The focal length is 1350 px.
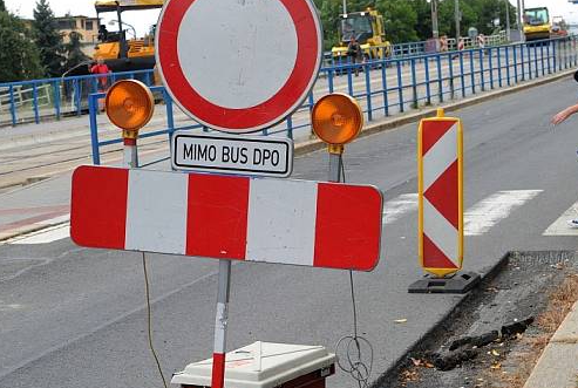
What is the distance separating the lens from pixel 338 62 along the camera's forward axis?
195 ft

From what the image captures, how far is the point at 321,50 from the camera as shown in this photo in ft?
15.1

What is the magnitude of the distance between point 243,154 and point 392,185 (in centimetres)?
1104

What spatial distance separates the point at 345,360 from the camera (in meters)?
6.92

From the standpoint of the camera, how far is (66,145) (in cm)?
2866

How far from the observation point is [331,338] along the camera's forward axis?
739cm

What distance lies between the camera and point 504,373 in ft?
21.7

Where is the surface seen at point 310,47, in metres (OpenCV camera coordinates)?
(0.07, -0.51, 4.67)

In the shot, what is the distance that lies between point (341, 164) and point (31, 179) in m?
15.4

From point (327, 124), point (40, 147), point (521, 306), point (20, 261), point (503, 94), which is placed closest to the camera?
point (327, 124)

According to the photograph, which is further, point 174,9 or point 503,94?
point 503,94

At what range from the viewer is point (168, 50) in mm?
4813

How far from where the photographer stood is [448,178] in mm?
8698

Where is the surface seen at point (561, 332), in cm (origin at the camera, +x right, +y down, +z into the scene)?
(135, 69, 669)

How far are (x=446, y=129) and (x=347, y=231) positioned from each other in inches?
162

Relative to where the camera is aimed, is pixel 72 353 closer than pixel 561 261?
Yes

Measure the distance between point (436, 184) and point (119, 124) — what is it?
4135mm

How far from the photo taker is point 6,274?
34.5 feet

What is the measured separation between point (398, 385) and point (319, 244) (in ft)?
6.77

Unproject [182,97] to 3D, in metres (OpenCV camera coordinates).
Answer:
(-0.38, -0.34, 4.80)

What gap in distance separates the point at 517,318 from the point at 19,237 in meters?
6.29

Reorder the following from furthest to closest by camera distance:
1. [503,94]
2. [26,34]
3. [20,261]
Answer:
[26,34] → [503,94] → [20,261]

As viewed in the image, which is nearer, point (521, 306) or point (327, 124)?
point (327, 124)
